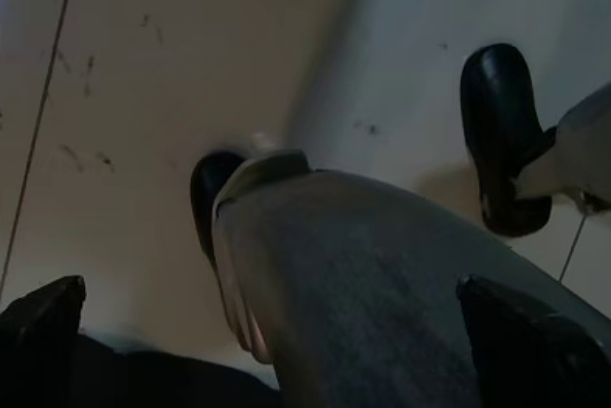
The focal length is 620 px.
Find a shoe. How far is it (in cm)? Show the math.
Pixel: (501, 129)
Endpoints: (490, 47), (531, 232)
Span in pixels = sqrt((531 - 490)^2 + (232 - 47)^2) = 189 px
Actual span: about 19.0 cm
Distance = focal length * actual span / span in pixels = 620 * 19.0 / 189 = 62.3 cm
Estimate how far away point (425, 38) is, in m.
0.603
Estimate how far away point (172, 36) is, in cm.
58.5
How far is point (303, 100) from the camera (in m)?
0.608
